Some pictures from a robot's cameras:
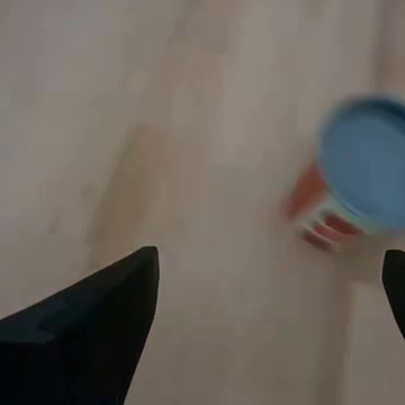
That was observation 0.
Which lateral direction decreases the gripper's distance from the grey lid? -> right
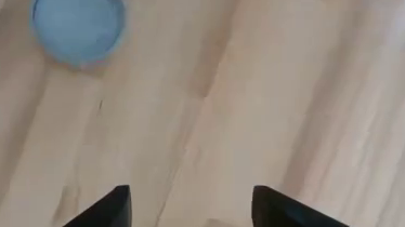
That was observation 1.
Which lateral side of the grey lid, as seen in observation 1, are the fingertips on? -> right
